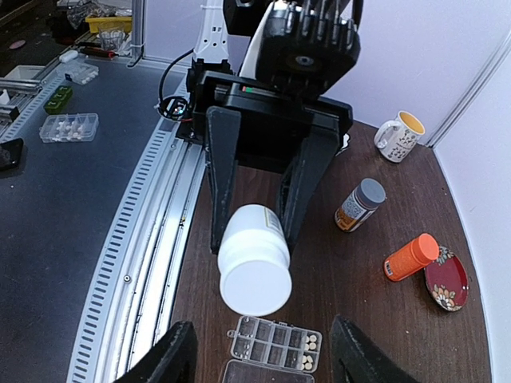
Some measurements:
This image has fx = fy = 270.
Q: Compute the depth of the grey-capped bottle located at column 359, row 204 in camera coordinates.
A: The grey-capped bottle located at column 359, row 204 sits 438 millimeters from the camera.
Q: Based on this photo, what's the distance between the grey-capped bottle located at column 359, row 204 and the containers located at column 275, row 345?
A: Measured point to point, the grey-capped bottle located at column 359, row 204 and the containers located at column 275, row 345 are 264 millimeters apart.
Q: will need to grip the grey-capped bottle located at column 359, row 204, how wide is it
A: The grey-capped bottle located at column 359, row 204 is approximately 51 millimeters in width.
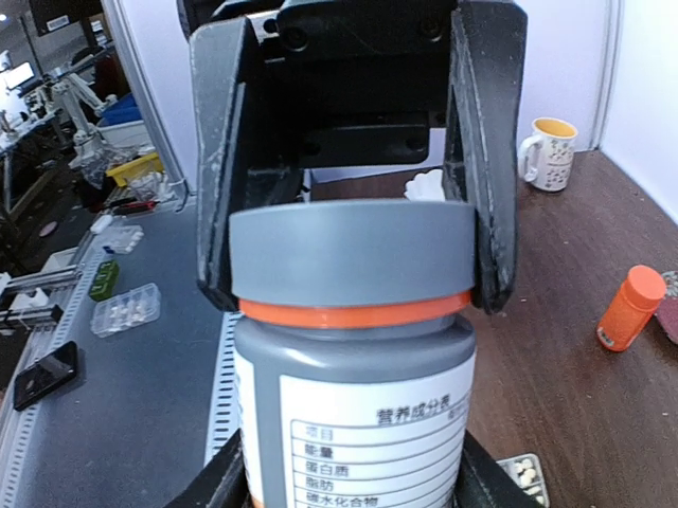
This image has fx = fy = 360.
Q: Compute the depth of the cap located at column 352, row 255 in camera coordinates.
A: The cap located at column 352, row 255 sits 53 millimeters from the camera.
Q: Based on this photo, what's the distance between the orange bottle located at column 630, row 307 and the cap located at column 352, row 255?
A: Measured point to point, the orange bottle located at column 630, row 307 and the cap located at column 352, row 255 are 412 millimeters apart.
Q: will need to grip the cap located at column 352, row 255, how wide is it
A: The cap located at column 352, row 255 is approximately 15 millimeters in width.
